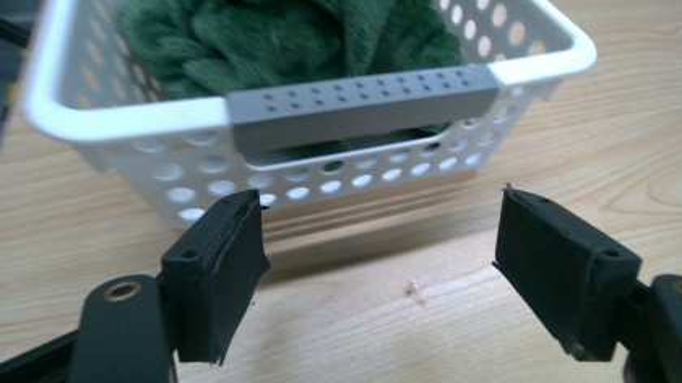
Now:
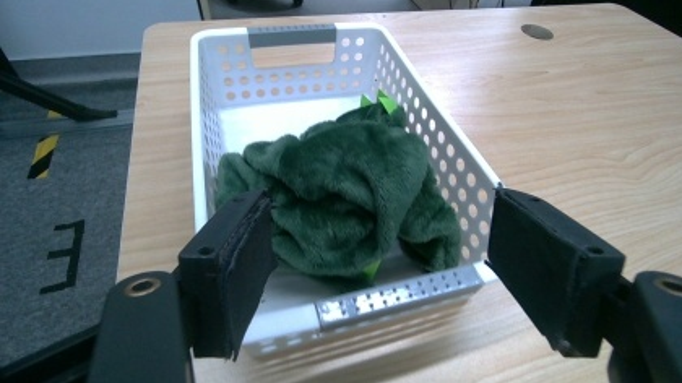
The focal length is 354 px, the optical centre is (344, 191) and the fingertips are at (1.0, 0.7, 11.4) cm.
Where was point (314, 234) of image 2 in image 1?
[248, 40]
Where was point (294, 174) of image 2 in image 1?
out of view
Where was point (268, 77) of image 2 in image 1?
out of view
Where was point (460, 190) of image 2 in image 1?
[468, 25]
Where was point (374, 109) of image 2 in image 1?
out of view
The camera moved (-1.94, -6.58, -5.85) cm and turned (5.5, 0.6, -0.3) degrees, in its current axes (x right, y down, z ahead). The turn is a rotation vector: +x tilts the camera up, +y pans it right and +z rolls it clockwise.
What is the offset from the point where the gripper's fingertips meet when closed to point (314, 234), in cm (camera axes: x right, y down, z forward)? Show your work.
In image 1: (248, 40)
Lens distortion: small
With the camera's turn undone = (248, 40) rotated by (-5.5, -0.6, 0.3) degrees = (248, 78)
Shift in y = 78 − 234 = -156 px
Pixels from centre = 78 − 191 = -113 px
Depth = (focal length × move down − pixels from centre × move ahead) / shift = (354 × (-6.58) − (-113) × (-5.85)) / (-156) = (-2329.32 − 661.05) / (-156) = -2990.37 / (-156) = 19.2 cm
Right of the camera = (x − centre x) × depth / focal length = (314 − 344) × 19.2 / 354 = -1.6 cm
Down from the camera = (y − centre y) × depth / focal length = (234 − 191) × 19.2 / 354 = 2.3 cm
From the fingertips = (right, down, depth) − fingertips = (-1.6, 2.3, 19.2) − (1.0, 0.7, 11.4) = (-2.6, 1.6, 7.8) cm
Between the fingers? no
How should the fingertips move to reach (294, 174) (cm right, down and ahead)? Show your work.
In image 1: out of view, so can't triangulate
Depth by eye ≈ 19.3 cm
Right of the camera = (x − centre x) × depth / focal length = (294 − 344) × 19.3 / 354 = -2.7 cm
Down from the camera = (y − centre y) × depth / focal length = (174 − 191) × 19.3 / 354 = -0.9 cm
From the fingertips = (right, down, depth) − fingertips = (-2.7, -0.9, 19.3) − (1.0, 0.7, 11.4) = (-3.7, -1.6, 7.9) cm
Between the fingers? no
